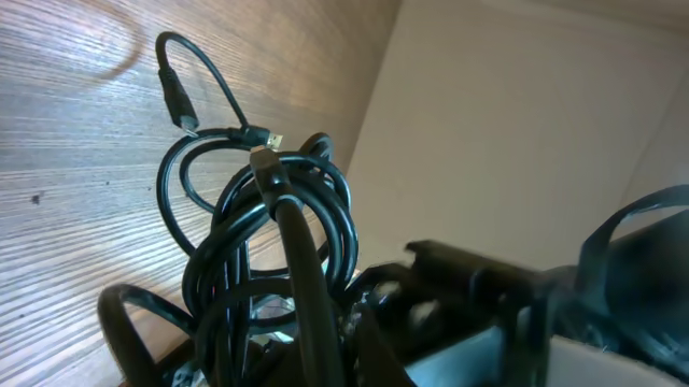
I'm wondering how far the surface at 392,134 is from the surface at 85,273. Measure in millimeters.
My estimate is 766 mm.
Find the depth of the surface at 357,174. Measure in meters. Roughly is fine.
0.97 m, roughly.
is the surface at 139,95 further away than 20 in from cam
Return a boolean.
false
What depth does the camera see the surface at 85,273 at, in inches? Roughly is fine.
11 in or so.
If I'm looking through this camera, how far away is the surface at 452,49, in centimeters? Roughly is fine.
87 cm or so.
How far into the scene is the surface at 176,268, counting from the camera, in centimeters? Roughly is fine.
It's roughly 40 cm from the lens.
